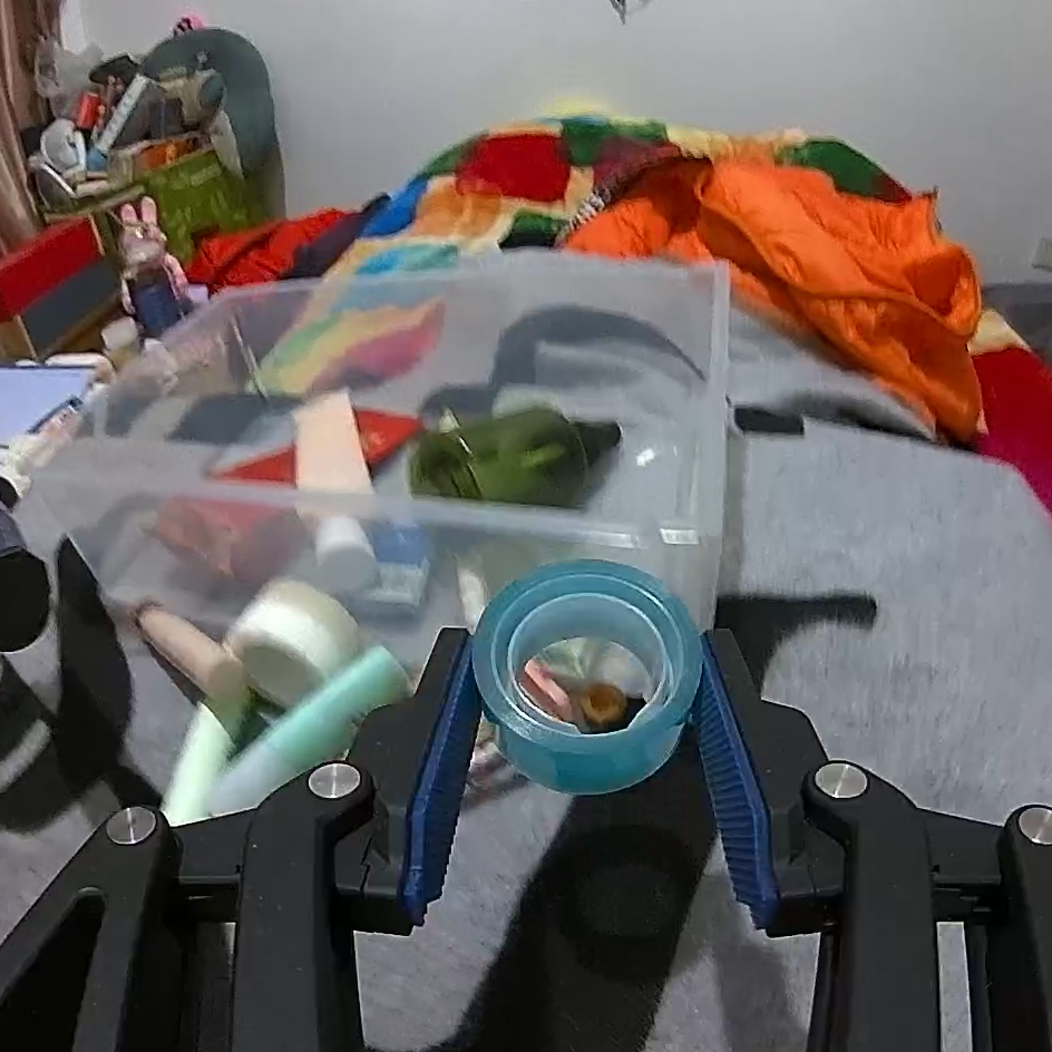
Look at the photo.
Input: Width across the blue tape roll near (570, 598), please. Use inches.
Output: The blue tape roll near (570, 598) measures 1.5 inches across.
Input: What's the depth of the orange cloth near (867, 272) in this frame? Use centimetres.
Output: The range from the camera to the orange cloth near (867, 272) is 51.0 centimetres.
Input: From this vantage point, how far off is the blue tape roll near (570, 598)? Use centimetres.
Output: In camera coordinates, the blue tape roll near (570, 598) has a depth of 12.2 centimetres.
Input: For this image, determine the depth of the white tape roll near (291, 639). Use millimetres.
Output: From the viewpoint of this photo, the white tape roll near (291, 639) is 185 millimetres away.
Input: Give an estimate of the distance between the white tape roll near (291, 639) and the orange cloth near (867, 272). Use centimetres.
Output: The orange cloth near (867, 272) lies at a distance from the white tape roll near (291, 639) of about 50.5 centimetres.
